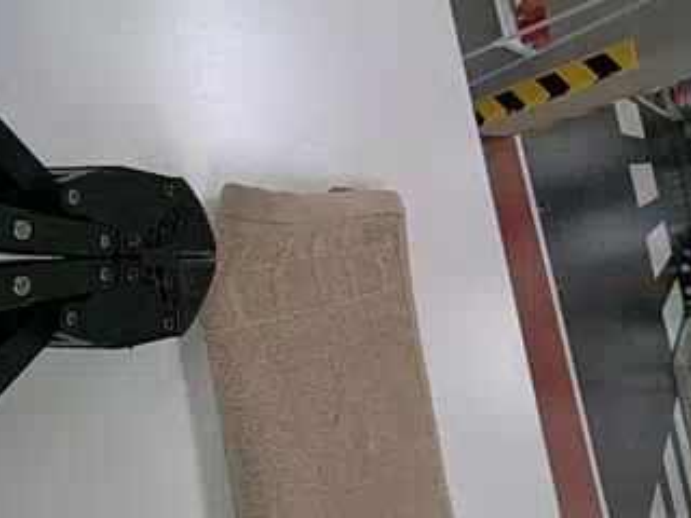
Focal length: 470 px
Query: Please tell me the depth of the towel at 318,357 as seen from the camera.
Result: ~26.2 centimetres
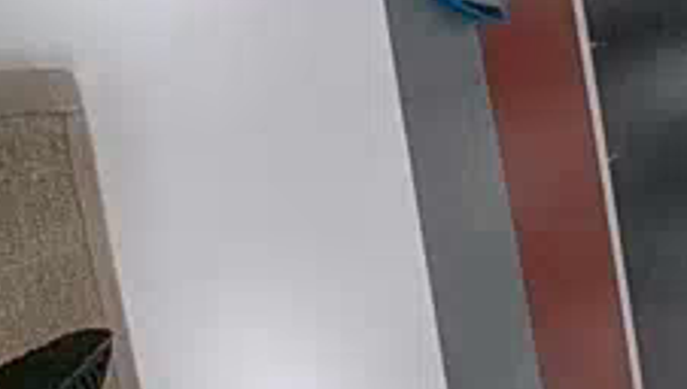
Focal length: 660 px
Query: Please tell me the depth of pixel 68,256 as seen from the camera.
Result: ~25.4 centimetres
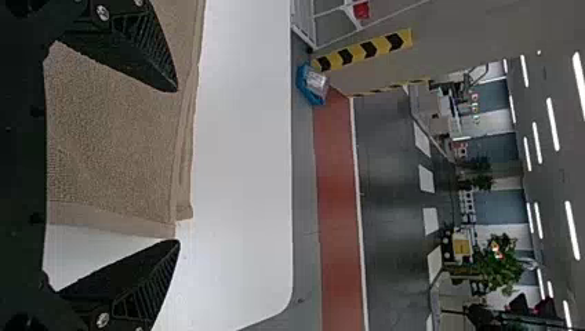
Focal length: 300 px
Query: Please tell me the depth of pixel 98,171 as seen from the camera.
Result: ~24.6 centimetres
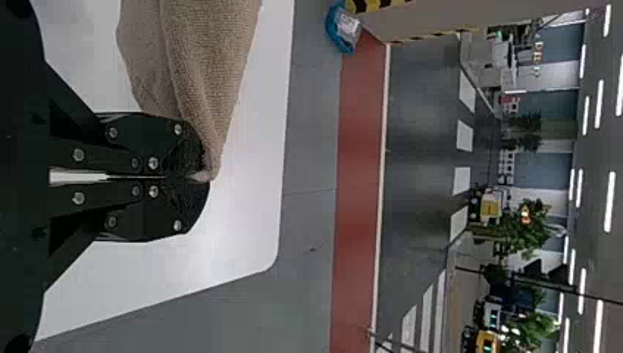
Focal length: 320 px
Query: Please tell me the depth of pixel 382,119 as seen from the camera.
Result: ~308.3 centimetres
